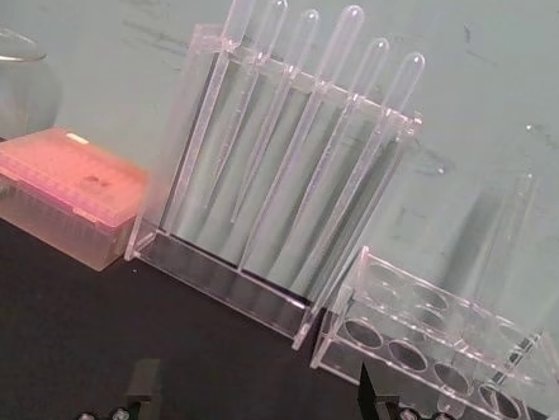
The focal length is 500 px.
1. From where this photo was taken, how far away is the spot at (64,69)?
(A) 16.7 inches
(B) 30.6 inches
A
2. please estimate depth for the spot at (529,222)
(A) 10.1 inches
(B) 15.1 inches
(C) 22.5 inches
B
3. What's the distance to the spot at (398,216) from the camera position?
(A) 24.6 inches
(B) 15.9 inches
(C) 38.0 inches
B
4. How far is the spot at (64,69) to the spot at (398,216)?
(A) 12.2 inches
(B) 3.8 inches
(C) 5.6 inches
(D) 8.3 inches
A
5. How far is the spot at (302,213) from me, looking through this camera?
(A) 26.9 inches
(B) 16.4 inches
B
6. What's the depth to the spot at (459,213)?
(A) 4.0 inches
(B) 7.9 inches
(C) 15.5 inches
(D) 2.0 inches
C
7. distance from camera to the spot at (434,152)?
(A) 15.0 inches
(B) 23.9 inches
A
